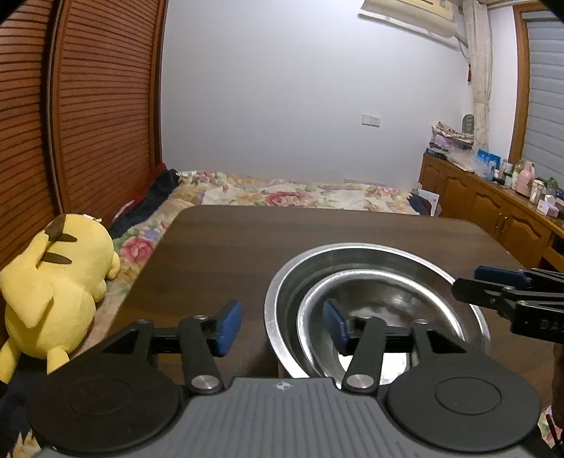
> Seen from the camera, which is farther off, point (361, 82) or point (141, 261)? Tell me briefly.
Ranking point (361, 82) and point (141, 261) by depth, the farther comes out as point (361, 82).
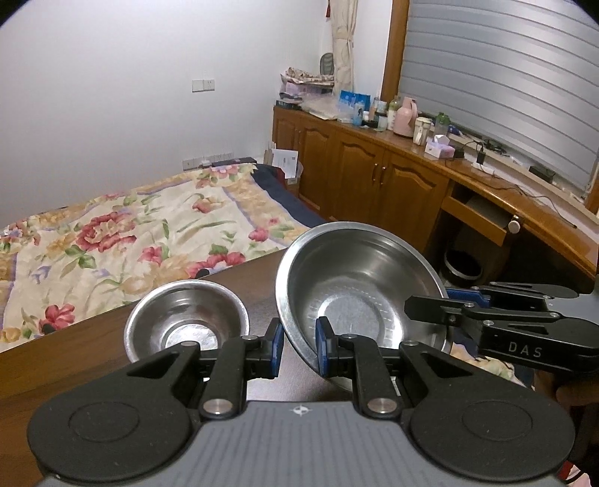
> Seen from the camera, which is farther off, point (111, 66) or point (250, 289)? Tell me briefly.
Ranking point (111, 66) and point (250, 289) by depth, the farther comes out as point (111, 66).
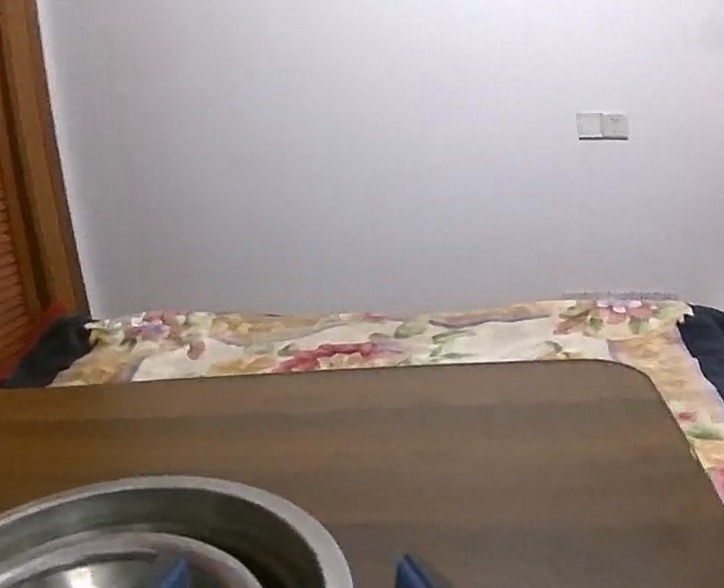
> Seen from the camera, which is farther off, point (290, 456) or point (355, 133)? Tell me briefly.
Ranking point (290, 456) and point (355, 133) by depth, the farther comes out as point (355, 133).
